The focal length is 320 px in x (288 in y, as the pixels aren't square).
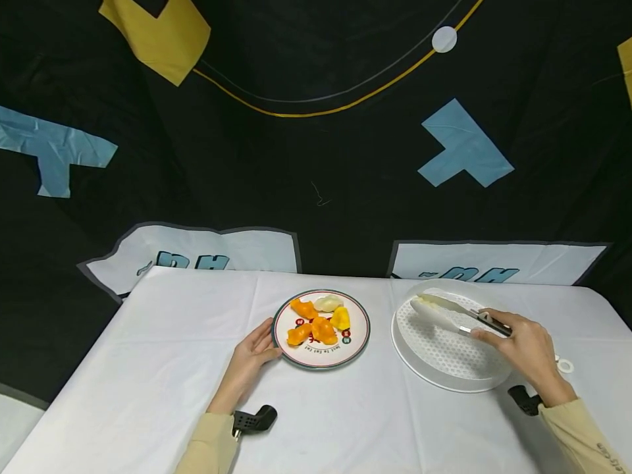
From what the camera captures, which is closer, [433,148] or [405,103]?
[405,103]

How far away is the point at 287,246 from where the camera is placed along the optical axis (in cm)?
65.7

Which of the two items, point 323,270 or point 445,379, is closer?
point 445,379

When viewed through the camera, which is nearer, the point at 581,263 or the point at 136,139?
the point at 136,139

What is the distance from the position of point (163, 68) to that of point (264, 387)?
1.700ft

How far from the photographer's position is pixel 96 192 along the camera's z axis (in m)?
0.532

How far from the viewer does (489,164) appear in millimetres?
462

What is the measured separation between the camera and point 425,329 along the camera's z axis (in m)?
0.592

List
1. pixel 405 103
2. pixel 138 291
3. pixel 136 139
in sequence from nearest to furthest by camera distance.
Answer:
pixel 405 103 → pixel 136 139 → pixel 138 291

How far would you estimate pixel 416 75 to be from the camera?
38.0cm

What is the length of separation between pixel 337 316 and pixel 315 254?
5.75 inches

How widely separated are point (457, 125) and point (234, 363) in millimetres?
502

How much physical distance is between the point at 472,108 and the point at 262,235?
42.6 centimetres

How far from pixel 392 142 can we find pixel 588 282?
1.941ft

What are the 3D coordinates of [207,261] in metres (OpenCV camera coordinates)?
(-0.232, 0.060, 0.714)

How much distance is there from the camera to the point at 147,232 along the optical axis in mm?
653

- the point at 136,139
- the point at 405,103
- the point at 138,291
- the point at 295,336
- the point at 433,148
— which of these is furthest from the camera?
the point at 138,291

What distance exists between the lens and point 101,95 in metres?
0.475

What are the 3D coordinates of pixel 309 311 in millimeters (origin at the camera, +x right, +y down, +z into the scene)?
(-12, 157, 609)

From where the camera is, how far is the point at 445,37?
1.151ft

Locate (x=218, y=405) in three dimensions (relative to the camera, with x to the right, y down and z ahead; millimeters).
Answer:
(-131, 256, 451)

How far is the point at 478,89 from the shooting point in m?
0.385

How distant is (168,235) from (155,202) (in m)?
0.095
